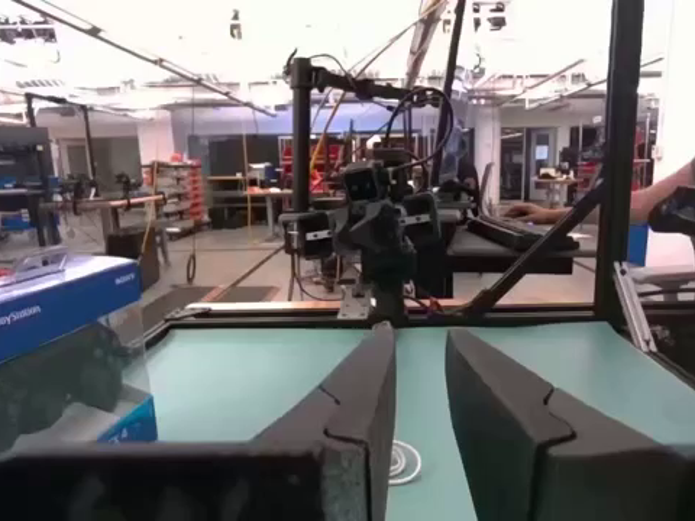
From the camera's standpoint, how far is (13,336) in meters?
0.348

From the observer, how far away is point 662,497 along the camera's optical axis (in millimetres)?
35

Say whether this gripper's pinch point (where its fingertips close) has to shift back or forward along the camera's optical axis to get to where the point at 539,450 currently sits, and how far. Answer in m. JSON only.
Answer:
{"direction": "back", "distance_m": 0.052}

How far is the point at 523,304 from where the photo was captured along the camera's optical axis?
100.9 cm

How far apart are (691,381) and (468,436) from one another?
72.9 centimetres

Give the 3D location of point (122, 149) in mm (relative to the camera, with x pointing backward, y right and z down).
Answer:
(-5646, -2618, -1293)

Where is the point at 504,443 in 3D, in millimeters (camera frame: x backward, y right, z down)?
(-68, 23, 27)

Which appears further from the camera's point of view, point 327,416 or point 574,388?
point 574,388

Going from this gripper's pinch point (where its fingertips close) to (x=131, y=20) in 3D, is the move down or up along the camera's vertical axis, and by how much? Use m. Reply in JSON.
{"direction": "up", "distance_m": 2.475}

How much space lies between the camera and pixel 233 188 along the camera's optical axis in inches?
241.47

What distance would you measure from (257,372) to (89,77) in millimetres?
5786

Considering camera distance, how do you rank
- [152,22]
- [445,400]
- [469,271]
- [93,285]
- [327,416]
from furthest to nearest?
[152,22] > [469,271] > [445,400] > [93,285] > [327,416]

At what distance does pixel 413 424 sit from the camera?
543 millimetres

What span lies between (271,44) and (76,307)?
216.75 inches

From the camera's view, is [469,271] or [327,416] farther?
[469,271]

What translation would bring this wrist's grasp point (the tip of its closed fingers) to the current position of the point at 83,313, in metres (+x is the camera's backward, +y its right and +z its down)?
(-0.307, -0.243, 0.025)

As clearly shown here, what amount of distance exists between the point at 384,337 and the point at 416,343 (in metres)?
0.736

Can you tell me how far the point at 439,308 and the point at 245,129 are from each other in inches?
217.04

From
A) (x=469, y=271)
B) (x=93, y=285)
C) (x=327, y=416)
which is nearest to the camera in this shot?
(x=327, y=416)

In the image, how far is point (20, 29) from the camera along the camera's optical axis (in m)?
4.976

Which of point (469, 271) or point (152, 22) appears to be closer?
point (469, 271)

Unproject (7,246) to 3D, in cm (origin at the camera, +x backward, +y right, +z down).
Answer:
(-474.6, -328.9, -13.2)

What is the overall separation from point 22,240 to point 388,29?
4.370 meters

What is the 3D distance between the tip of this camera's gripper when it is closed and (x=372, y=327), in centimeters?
78.0

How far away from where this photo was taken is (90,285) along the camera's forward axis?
42.2cm

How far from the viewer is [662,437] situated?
49.4 cm

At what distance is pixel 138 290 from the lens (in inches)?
19.04
